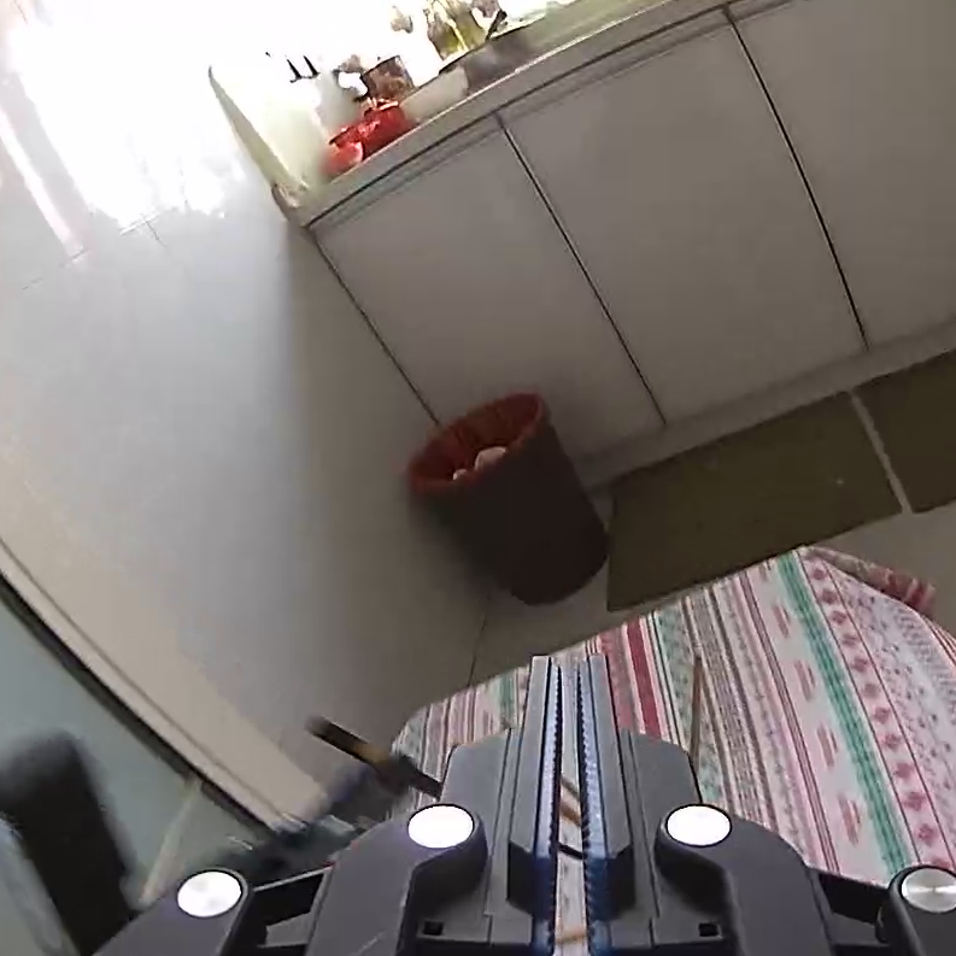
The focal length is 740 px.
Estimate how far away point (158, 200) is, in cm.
88.1
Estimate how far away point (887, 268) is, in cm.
116.4
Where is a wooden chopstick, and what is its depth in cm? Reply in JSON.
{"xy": [696, 711], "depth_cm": 61.9}
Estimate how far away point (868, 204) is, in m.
1.099
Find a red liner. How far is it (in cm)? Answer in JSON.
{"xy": [444, 456], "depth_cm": 132.5}
